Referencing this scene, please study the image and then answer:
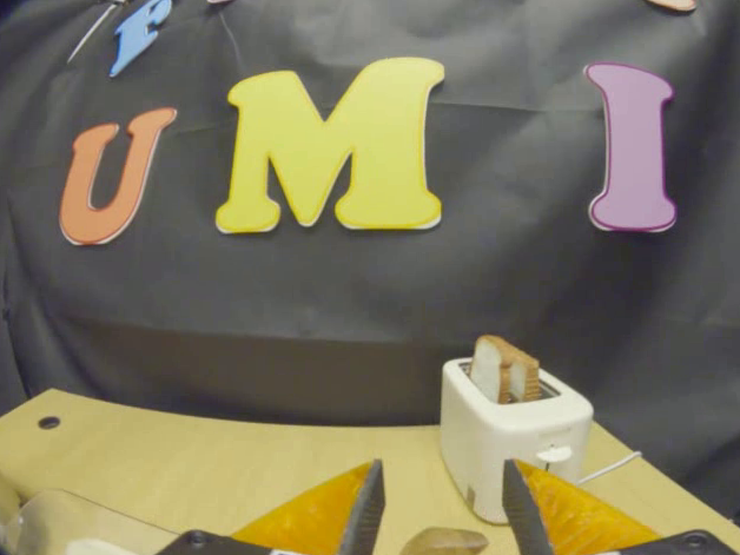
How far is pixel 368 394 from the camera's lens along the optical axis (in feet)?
1.919

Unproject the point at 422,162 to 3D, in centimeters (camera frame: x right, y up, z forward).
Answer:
(6.9, 18.9, 53.1)

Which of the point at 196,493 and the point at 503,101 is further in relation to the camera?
the point at 503,101

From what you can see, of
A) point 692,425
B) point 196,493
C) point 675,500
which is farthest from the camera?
point 692,425

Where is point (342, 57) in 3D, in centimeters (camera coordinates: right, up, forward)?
(-6.5, 42.5, 56.2)

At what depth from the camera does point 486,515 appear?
313 millimetres

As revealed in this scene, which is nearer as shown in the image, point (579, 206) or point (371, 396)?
point (579, 206)

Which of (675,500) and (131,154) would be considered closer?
(675,500)

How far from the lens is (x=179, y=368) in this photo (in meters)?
0.625

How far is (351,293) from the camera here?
1.833 feet

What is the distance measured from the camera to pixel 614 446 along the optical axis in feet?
1.458

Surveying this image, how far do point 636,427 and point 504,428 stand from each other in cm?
41.2

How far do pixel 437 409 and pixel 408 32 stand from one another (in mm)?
724

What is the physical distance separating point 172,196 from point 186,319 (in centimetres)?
24.6

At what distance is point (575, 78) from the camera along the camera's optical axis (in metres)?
0.473

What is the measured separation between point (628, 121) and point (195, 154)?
27.83 inches

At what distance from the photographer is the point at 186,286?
60.4 centimetres

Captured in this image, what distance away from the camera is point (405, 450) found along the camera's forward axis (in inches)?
20.18

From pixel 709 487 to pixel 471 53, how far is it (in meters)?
1.012

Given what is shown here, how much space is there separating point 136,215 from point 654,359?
95.9 centimetres

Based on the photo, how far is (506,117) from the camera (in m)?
0.502

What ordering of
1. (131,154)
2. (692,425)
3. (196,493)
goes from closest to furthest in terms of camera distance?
(196,493)
(692,425)
(131,154)

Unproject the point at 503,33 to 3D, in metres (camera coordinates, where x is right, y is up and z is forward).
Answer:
(0.193, 0.478, 0.507)
